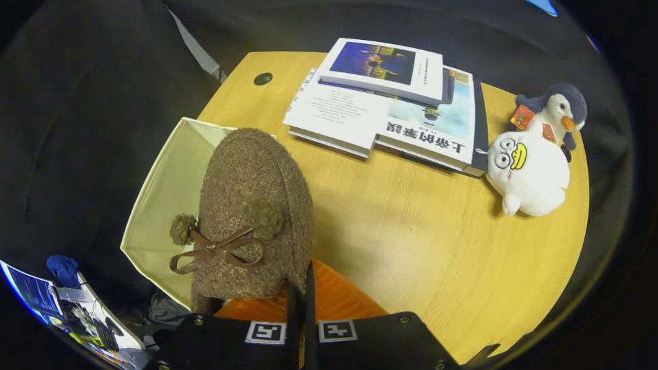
In this photo, does the cream fabric storage box at pixel (165,205) lie less than 170 millimeters from the point the shot was taken from? (yes/no)
Answer: No.
the wooden table at pixel (420,240) vs the spot at pixel (258,201), which is further away
Answer: The wooden table at pixel (420,240).
Does the spot at pixel (313,182) appear deeper in the image than the brown fuzzy shoe at pixel (253,213)? (yes/no)
Answer: Yes.
